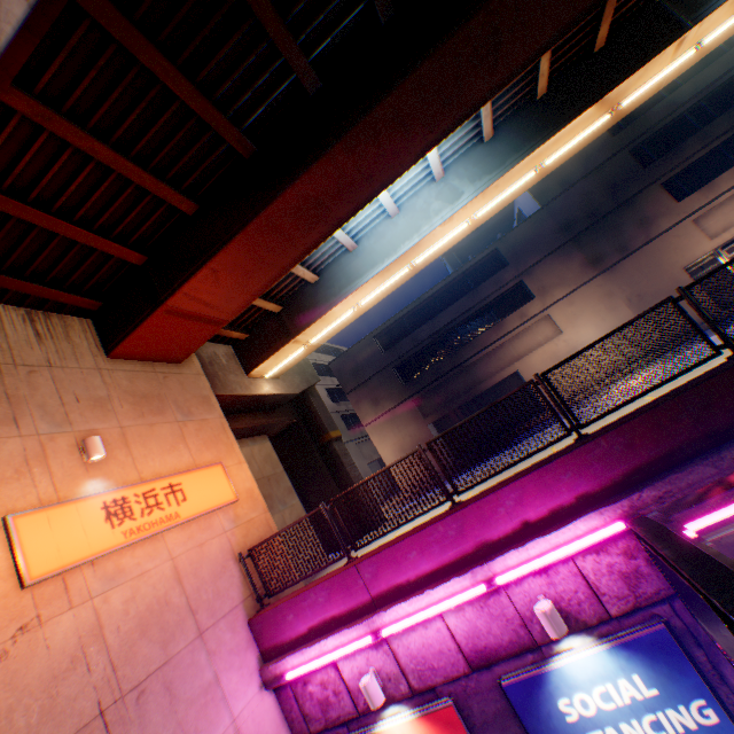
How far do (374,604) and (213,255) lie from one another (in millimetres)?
7683

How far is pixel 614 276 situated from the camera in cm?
2369

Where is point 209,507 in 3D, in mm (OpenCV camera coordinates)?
(-3686, 3284, 8578)

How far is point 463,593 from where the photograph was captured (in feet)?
19.7

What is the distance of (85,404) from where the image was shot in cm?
766

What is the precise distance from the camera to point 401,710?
21.5 ft

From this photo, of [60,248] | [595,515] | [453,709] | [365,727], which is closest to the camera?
[595,515]

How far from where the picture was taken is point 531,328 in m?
25.5

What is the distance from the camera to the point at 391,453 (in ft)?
92.6

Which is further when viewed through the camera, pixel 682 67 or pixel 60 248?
pixel 682 67

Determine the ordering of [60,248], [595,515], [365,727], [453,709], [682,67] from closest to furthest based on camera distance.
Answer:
[595,515], [453,709], [365,727], [60,248], [682,67]

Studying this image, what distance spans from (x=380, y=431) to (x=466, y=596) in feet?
74.5

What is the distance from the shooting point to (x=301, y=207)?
7.79 meters

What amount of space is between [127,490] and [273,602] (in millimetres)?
3905

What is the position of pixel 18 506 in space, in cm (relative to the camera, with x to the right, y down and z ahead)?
(-550, 220, 580)

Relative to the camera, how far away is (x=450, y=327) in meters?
27.2

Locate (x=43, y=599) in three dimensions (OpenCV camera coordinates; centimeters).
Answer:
(-477, 342, 541)

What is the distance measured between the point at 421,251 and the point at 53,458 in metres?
11.1

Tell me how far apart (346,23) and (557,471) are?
8.75 meters

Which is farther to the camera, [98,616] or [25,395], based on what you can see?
[25,395]

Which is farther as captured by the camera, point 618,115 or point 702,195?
point 702,195

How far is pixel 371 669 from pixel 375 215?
38.6 ft

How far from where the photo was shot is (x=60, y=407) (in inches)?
283
